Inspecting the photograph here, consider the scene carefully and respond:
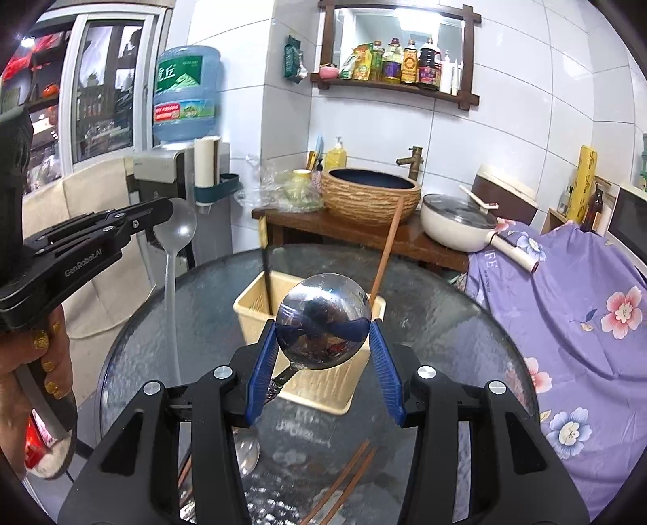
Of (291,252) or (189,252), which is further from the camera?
(189,252)

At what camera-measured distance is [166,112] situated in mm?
638

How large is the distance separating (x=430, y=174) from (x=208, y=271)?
3.305 ft

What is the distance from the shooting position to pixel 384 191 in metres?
0.75

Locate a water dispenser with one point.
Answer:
(170, 170)

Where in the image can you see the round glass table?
(465, 323)

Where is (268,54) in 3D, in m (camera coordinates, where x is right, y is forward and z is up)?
(-0.201, 0.665, 0.759)

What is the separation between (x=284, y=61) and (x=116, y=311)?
1323 millimetres

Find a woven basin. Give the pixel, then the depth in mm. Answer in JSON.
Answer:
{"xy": [370, 196], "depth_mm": 761}

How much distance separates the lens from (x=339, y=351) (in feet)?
0.38

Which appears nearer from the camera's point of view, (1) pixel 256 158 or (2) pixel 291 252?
(2) pixel 291 252

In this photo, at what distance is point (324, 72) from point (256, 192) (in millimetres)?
646

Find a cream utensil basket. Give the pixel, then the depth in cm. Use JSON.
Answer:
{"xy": [311, 376], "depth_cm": 25.6}

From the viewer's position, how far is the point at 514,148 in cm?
80.2

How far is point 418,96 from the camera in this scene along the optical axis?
883mm

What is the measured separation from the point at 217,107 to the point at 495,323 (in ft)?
3.93

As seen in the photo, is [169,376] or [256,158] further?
[256,158]

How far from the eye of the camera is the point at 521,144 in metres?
0.77

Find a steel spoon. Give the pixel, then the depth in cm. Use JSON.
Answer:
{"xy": [324, 319], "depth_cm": 11.3}

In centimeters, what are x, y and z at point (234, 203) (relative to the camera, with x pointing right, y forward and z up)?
(-38.9, 102.2, 24.7)

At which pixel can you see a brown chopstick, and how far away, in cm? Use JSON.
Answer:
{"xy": [386, 250], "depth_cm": 25.1}

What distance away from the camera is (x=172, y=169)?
0.68 meters

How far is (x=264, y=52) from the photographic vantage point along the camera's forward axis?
2.159ft
